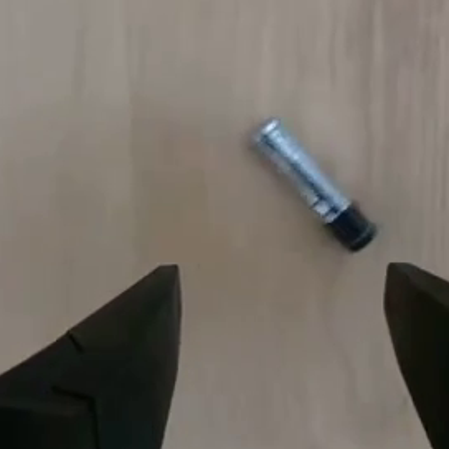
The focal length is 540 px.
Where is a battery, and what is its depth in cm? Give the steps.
Location: (278, 146)
Endpoints: (259, 126), (365, 244)
Span in the image = √((365 − 259)² + (244 − 126)²) = 159 px
Physical span ≈ 4.3 cm
Distance = focal length × physical span / span in the image = 540 × 4.3 / 159 = 14.6 cm
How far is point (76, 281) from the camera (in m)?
0.14
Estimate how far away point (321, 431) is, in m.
0.15
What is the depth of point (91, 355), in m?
0.07
